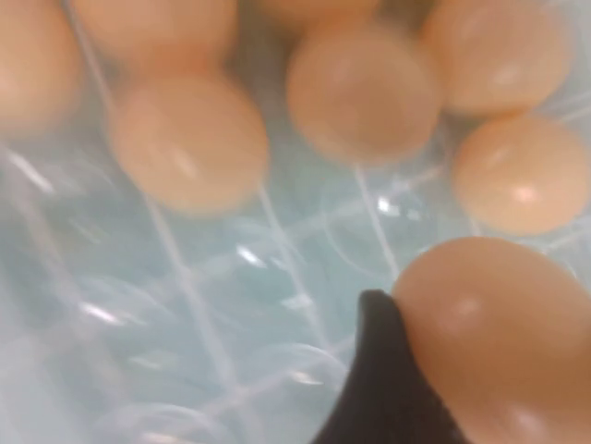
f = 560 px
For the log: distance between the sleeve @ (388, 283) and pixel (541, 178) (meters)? I can't answer that: there isn't a sleeve in the photo.
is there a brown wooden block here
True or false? False.
